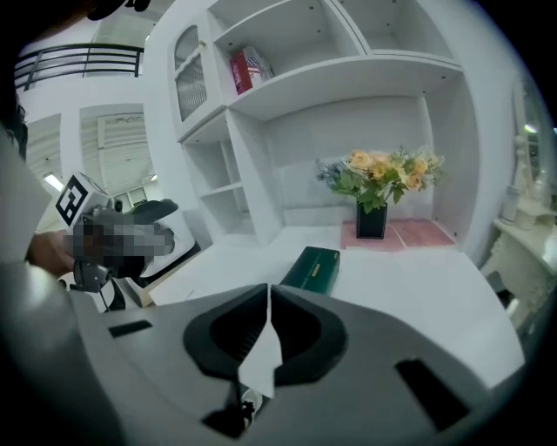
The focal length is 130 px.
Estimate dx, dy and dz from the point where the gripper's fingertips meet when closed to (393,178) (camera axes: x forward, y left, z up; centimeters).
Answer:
(9.7, -24.9, 14.2)

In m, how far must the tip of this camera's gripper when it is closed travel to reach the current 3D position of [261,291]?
0.009

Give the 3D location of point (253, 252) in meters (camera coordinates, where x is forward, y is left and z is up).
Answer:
(0.488, 0.074, -0.112)

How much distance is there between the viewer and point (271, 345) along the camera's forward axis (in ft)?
0.608

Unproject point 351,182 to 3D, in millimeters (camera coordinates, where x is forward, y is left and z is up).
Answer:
(385, -253, 130)

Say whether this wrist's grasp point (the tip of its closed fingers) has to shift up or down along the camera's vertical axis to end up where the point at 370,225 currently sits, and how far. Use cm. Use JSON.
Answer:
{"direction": "up", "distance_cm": 4.4}

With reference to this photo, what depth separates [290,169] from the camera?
0.570 metres

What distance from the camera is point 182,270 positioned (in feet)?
1.473

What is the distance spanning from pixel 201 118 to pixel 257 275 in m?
0.549

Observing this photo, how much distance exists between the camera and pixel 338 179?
1.365 ft

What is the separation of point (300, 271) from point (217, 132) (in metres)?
0.591

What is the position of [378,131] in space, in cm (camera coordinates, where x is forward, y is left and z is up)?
(35.7, -39.0, 33.7)

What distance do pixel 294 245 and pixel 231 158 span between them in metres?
0.552

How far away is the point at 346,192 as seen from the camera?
407 mm

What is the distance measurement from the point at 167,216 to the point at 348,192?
1003 millimetres

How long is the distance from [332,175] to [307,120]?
0.851ft

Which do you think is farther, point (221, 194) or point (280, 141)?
point (221, 194)

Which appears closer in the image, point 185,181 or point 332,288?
point 332,288

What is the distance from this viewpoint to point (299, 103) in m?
0.381

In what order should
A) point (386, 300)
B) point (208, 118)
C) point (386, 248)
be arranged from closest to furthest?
1. point (386, 300)
2. point (386, 248)
3. point (208, 118)

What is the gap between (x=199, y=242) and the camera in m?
1.156

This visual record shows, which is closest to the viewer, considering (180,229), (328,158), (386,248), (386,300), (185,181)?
(386,300)

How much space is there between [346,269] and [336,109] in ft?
1.850

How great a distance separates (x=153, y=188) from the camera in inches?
143.90

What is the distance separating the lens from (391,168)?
198 mm

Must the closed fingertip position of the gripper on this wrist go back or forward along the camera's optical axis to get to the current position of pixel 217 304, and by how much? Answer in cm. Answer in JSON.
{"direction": "back", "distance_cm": 3.3}
